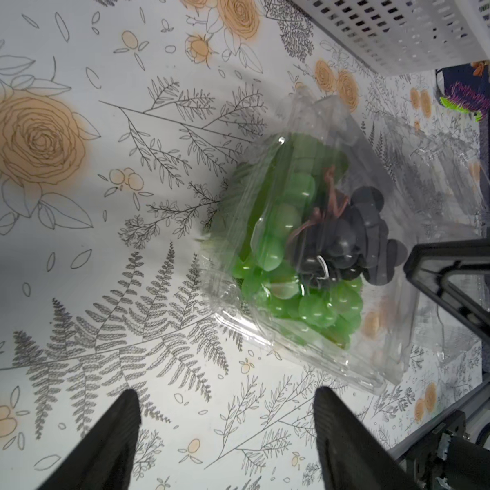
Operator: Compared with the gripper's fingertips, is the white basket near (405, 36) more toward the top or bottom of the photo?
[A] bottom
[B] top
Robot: B
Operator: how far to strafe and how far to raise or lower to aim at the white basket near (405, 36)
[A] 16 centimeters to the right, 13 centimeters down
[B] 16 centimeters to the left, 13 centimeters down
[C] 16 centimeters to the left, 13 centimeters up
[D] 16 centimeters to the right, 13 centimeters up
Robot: D
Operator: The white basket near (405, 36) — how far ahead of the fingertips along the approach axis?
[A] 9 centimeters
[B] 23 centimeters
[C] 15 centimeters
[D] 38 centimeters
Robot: B
